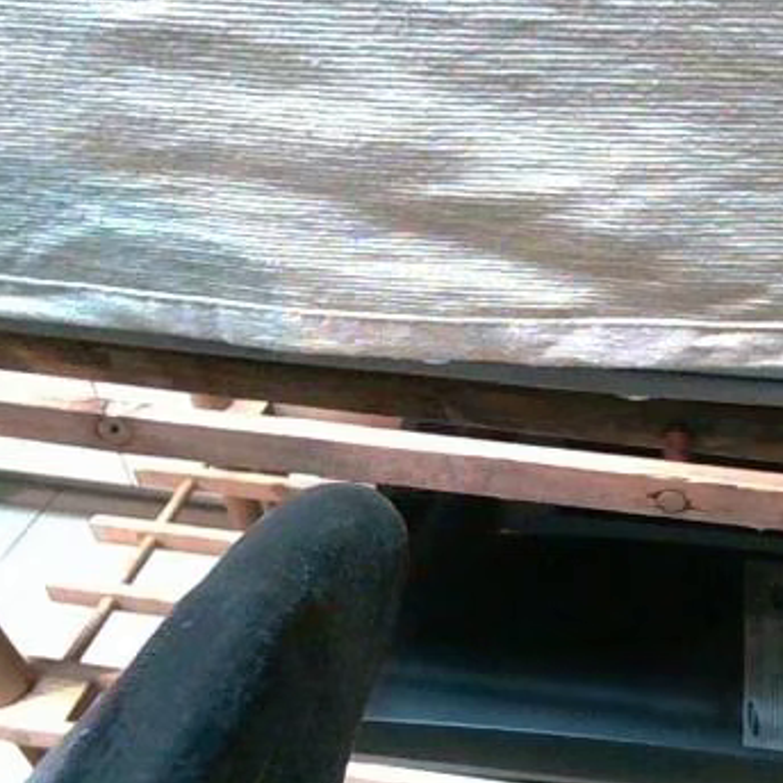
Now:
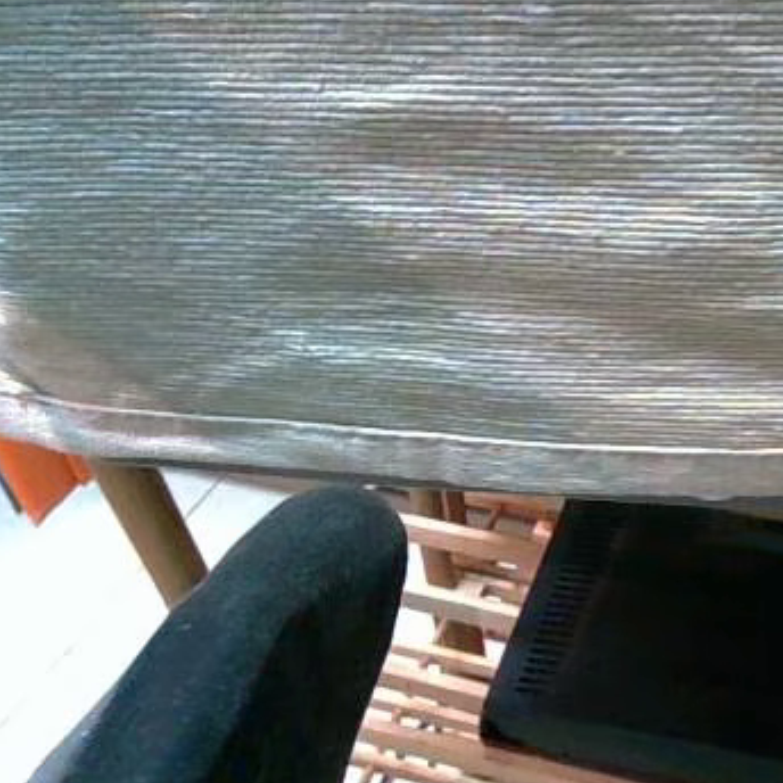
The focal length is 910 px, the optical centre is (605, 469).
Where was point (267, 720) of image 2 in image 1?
on the gripper
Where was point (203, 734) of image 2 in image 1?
on the gripper
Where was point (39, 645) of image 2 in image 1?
out of view
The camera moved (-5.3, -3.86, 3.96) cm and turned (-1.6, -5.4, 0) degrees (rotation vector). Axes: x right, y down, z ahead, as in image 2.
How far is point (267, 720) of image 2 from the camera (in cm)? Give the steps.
In image 1: it moves with the camera, so can't triangulate
Depth by eye ≈ 6.5 cm
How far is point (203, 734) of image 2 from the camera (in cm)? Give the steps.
In image 1: it moves with the camera, so can't triangulate
Depth by eye ≈ 5.9 cm
